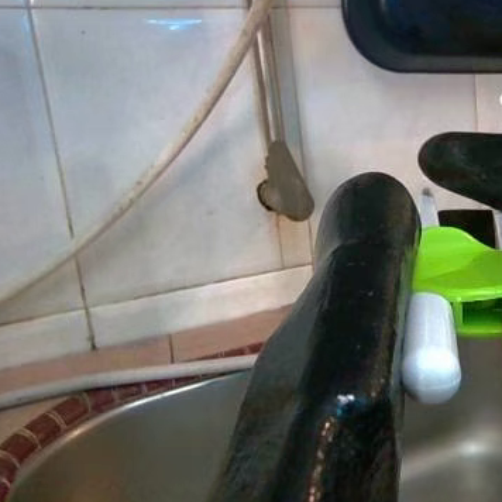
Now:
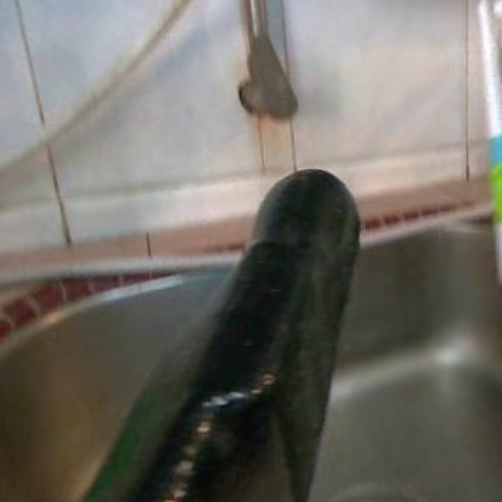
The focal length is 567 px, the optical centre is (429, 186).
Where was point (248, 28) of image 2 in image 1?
[266, 132]
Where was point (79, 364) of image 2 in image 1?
[102, 479]
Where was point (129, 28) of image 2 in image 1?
[153, 140]
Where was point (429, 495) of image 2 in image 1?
out of view
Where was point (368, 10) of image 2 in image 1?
[379, 106]
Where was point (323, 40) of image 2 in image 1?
[337, 137]
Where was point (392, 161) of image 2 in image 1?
hidden
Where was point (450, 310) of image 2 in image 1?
[473, 400]
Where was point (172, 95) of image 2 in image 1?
[194, 199]
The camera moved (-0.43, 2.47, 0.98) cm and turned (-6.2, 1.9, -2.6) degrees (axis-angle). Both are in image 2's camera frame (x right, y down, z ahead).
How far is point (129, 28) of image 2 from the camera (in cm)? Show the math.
Match in image 1: (153, 140)
Lens distortion: small
Without the rotation = (153, 140) rotated by (6.2, -1.9, 2.6) degrees = (129, 63)
Disparity in y = 63 - 28 = 35 px
Pixels from centre = 63 - 186 = -123 px
Depth = (focal length × move down - pixels from centre × move ahead) / disparity = (567 × 2.47 - (-123) × 0.98) / 35 = (1400.49 - (-120.54)) / 35 = 1521.03 / 35 = 43.5 cm
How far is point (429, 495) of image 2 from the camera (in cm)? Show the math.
Match in image 1: out of view, so can't triangulate
Estimated depth ≈ 41.2 cm
